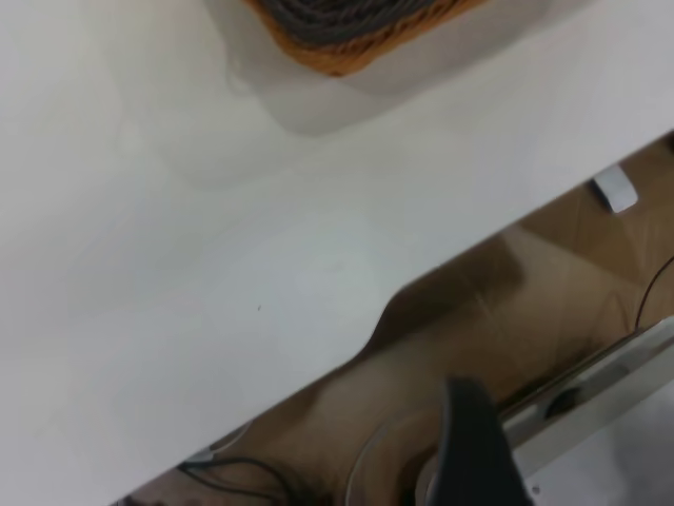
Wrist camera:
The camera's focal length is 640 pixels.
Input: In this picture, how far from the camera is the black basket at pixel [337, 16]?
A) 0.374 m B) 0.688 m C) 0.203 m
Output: A
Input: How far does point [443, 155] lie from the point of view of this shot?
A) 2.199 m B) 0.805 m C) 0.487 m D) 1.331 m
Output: C
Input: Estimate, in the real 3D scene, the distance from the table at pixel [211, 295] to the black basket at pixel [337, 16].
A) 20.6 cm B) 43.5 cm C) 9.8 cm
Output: A
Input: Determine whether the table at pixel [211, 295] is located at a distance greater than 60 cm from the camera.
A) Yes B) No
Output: B
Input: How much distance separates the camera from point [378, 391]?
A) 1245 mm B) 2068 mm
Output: A
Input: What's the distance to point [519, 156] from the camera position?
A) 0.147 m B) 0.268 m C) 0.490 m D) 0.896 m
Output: C
